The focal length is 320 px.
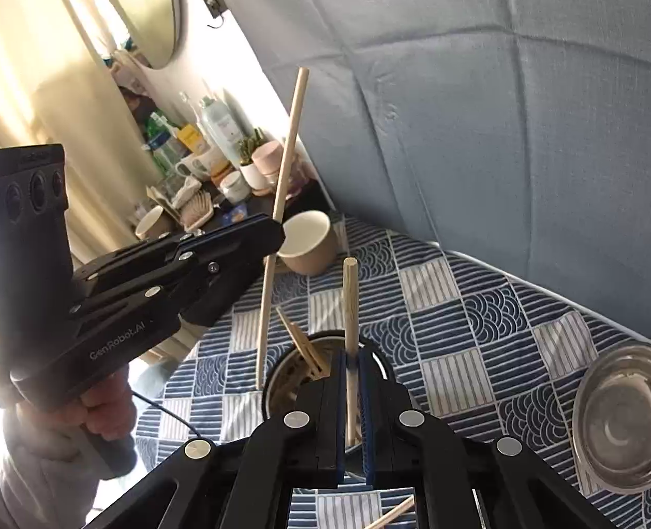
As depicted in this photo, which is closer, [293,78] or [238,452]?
[238,452]

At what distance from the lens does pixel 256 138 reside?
593mm

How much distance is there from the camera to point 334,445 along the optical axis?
7.2 centimetres

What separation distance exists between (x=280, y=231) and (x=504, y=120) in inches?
8.72

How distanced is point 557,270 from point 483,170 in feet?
0.50

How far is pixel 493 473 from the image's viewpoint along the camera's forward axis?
0.06 metres

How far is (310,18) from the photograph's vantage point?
28.4cm

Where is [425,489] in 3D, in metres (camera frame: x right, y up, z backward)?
(0.021, -0.048, -0.054)

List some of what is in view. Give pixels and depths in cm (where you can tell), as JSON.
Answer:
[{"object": "cluttered side table", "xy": [201, 182]}, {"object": "beige mug", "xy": [307, 241], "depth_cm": 52.1}, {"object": "glass bowl", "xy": [630, 425]}, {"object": "blue patterned cloth", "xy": [475, 327], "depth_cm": 36.5}, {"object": "metal holder", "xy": [289, 373], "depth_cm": 25.6}]

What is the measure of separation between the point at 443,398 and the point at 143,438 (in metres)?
0.51

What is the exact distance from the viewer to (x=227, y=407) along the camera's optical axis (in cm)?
42.9

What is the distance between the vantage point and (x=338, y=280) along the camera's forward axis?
0.50 metres

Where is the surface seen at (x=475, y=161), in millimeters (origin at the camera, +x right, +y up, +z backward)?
(153, 108, -291)

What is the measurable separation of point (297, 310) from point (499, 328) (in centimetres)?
30.0

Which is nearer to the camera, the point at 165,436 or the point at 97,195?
the point at 165,436

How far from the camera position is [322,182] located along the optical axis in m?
0.59

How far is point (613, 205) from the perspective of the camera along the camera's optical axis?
0.19m

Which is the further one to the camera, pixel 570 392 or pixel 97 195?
pixel 97 195
